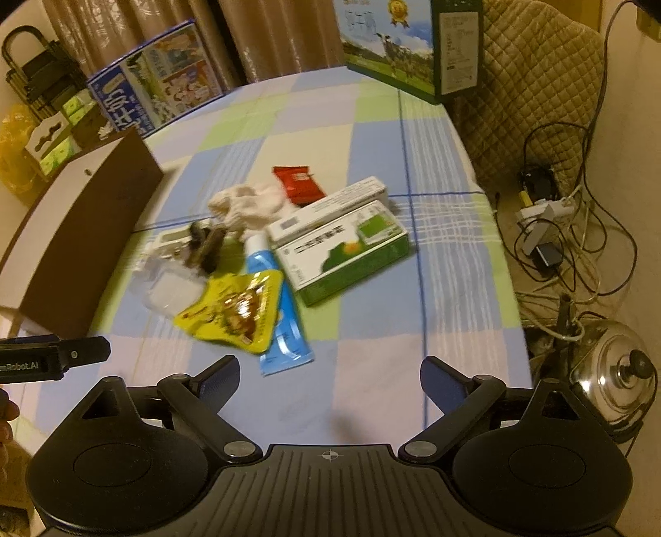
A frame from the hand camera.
Along the camera's viewing axis, the spot at column 387, row 24 is 37cm out.
From the camera's viewpoint, the farther of the spot at column 486, row 173 and the spot at column 385, row 149 is the spot at column 486, row 173.
As for the spot at column 423, row 334 and the spot at column 387, row 271, the farther away is the spot at column 387, row 271.
In camera coordinates, the spot at column 200, row 158 has a depth of 47cm.
